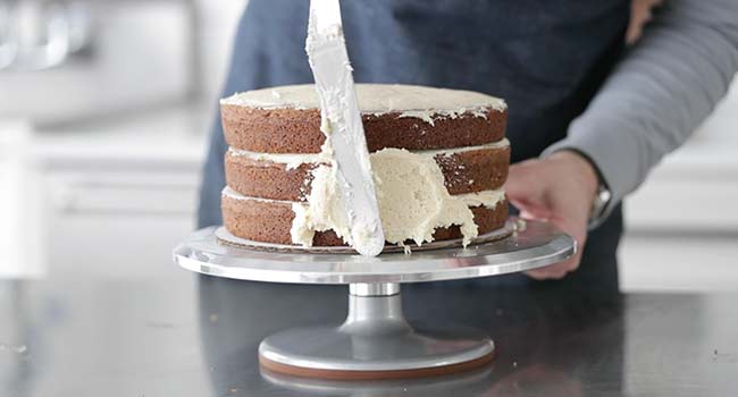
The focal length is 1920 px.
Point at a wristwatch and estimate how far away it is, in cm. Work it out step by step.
Pixel: (598, 194)
Edges: (588, 154), (598, 225)
Apparent size = √((598 - 588)² + (225 - 154)²) = 72 px
Real size ≈ 6.5 cm
Distance from the camera = focal length · real size / apparent size = 1920 · 6.5 / 72 = 173.3 cm
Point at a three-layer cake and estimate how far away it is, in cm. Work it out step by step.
Pixel: (404, 157)
Edges: (225, 168), (509, 161)
Apparent size = √((509 - 225)² + (168 - 161)²) = 284 px
Real size ≈ 21.1 cm
Distance from the camera = focal length · real size / apparent size = 1920 · 21.1 / 284 = 142.6 cm
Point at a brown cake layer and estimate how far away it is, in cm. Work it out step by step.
Pixel: (282, 219)
Edges: (225, 221), (504, 221)
Apparent size = 504 - 225 = 279 px
Real size ≈ 21.1 cm
Distance from the camera = focal length · real size / apparent size = 1920 · 21.1 / 279 = 145.2 cm
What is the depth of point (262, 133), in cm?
144.1
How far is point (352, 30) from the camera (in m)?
1.888
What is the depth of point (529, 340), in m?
1.563
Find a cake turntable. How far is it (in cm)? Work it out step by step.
Pixel: (375, 300)
Edges: (181, 265), (572, 252)
Apparent size = √((572 - 181)² + (265 - 252)²) = 391 px
Real size ≈ 29.3 cm
Distance from the camera = focal length · real size / apparent size = 1920 · 29.3 / 391 = 143.9 cm
